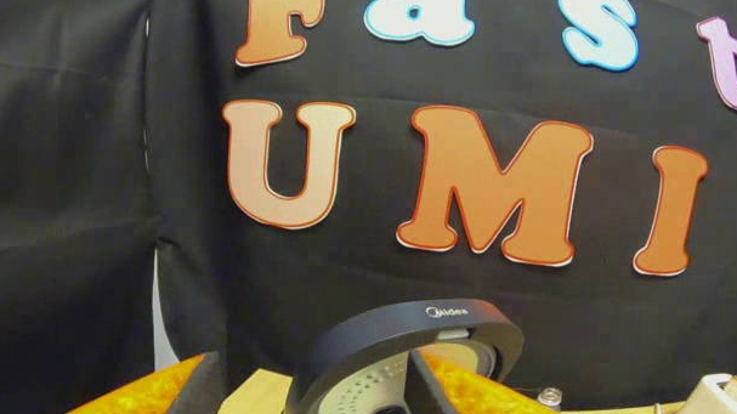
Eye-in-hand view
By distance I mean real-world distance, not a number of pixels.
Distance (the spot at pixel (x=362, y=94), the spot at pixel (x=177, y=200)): 57.9 centimeters
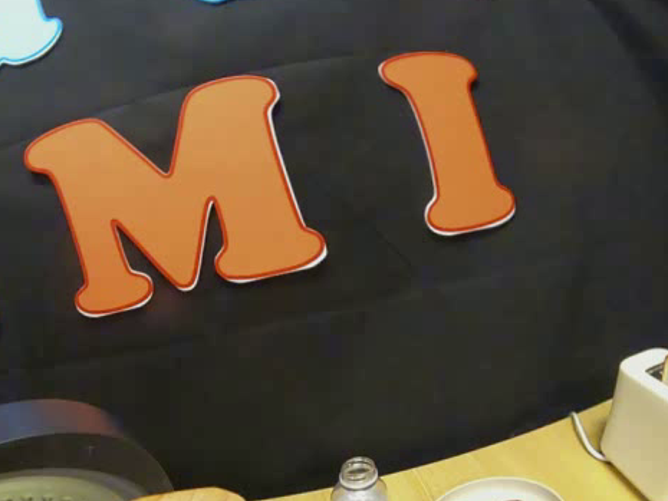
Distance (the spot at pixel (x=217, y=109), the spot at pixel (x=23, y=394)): 58.6 centimeters
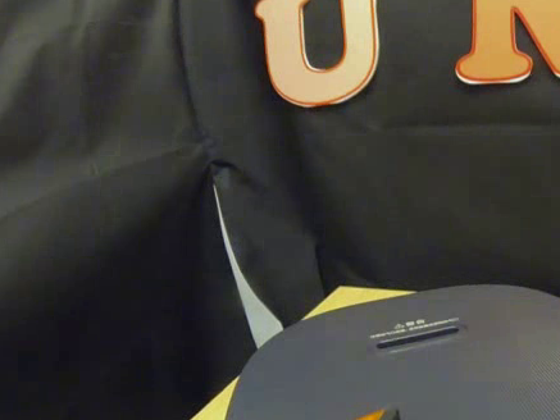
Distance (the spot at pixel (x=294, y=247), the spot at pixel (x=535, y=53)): 74.1 centimeters
